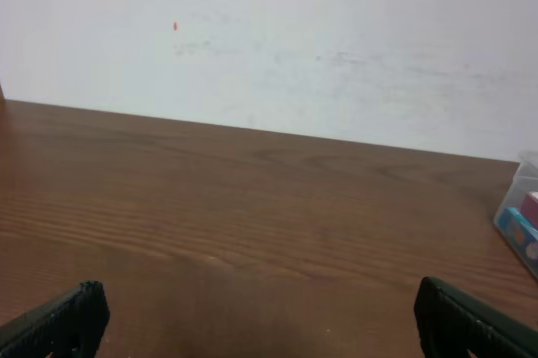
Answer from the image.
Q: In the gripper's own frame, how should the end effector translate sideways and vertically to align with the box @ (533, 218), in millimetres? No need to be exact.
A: 323 millimetres right, 130 millimetres down.
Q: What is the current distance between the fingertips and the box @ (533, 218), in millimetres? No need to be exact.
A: Roughly 426 millimetres.
